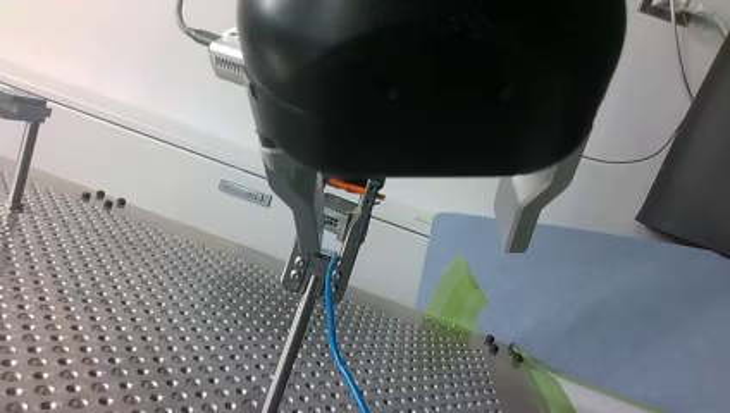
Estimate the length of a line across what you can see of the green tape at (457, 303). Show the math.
Actual size ≈ 6.7 cm
Opposite edges: (439, 283), (485, 306)
Size in pixels = √((485 - 439)² + (306 - 283)²) = 51 px
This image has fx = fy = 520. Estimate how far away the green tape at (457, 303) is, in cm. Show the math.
Depth = focal length × actual size / size in pixels = 520 × 6.7 / 51 = 68.3 cm
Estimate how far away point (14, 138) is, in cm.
108.3
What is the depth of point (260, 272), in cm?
60.5
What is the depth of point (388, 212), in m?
1.121
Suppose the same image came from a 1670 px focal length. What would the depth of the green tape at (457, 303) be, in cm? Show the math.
Depth = focal length × actual size / size in pixels = 1670 × 6.7 / 51 = 219.4 cm
